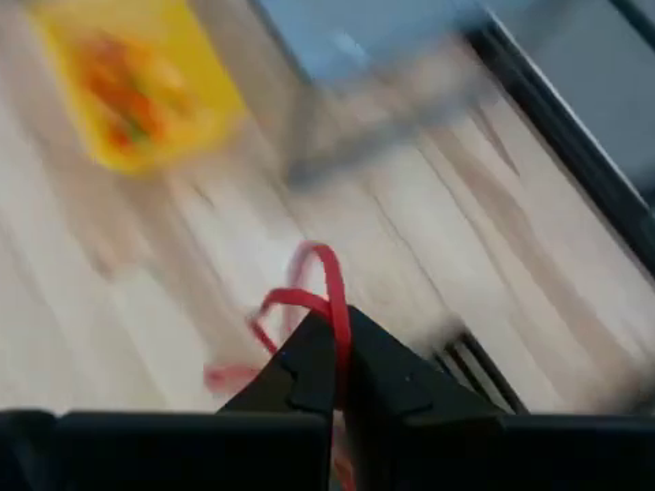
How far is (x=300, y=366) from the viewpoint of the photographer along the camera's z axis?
7.1 cm

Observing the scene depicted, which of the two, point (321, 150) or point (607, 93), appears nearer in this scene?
point (321, 150)

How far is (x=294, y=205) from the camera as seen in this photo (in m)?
0.377

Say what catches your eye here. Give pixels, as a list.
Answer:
- red rubber band (340,314)

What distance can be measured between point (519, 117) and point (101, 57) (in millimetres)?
386

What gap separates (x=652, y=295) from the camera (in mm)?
410

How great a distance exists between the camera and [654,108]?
46.6 cm

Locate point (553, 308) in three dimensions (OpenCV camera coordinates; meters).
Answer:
(0.191, 0.054, 0.391)

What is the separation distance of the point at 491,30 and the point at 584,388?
348mm

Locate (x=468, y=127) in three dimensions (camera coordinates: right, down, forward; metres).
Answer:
(0.132, -0.111, 0.427)

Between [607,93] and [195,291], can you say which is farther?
[607,93]

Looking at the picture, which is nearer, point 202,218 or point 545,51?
point 202,218

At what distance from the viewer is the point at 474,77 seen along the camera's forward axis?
0.444 meters

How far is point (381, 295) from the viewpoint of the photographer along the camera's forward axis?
14.52 inches

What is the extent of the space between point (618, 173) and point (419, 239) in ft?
0.687

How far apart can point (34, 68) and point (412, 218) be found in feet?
1.180

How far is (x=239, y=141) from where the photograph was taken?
38.5 cm

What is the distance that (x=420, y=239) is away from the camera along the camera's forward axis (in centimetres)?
38.8
